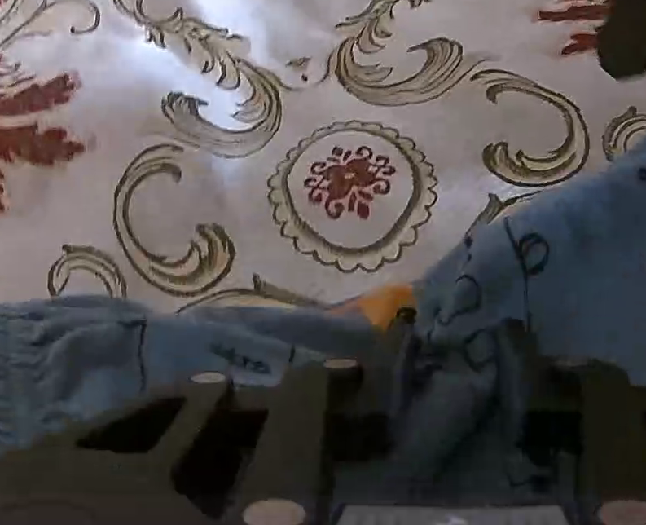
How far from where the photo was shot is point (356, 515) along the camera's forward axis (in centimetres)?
6.3

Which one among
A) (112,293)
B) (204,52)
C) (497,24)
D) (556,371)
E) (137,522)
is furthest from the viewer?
(204,52)

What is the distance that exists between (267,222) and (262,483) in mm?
163

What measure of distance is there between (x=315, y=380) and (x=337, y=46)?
10.10 inches

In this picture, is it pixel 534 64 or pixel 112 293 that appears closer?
pixel 112 293

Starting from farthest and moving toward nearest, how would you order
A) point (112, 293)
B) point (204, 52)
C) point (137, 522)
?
point (204, 52)
point (112, 293)
point (137, 522)

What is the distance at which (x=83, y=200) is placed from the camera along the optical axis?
0.724ft

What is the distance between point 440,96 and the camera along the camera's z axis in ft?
0.835

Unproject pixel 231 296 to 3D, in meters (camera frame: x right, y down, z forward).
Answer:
(-0.031, 0.012, 0.203)

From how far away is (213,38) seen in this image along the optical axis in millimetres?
318

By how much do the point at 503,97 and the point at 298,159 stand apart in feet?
0.296

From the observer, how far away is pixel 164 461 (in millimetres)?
75

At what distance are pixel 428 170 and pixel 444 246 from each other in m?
0.041

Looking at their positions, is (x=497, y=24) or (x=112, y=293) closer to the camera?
(x=112, y=293)

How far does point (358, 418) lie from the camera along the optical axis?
0.091m

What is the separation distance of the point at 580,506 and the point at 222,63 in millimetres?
297

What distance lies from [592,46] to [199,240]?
19.0 centimetres

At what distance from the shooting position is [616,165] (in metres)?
0.163

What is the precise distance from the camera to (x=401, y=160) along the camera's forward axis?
231mm

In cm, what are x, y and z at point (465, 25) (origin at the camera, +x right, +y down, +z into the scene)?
(7.1, -12.2, 29.0)

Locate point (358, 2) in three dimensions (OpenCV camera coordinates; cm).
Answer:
(1.7, -15.2, 33.4)

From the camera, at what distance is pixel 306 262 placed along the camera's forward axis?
0.208m

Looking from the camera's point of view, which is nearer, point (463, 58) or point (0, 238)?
point (0, 238)
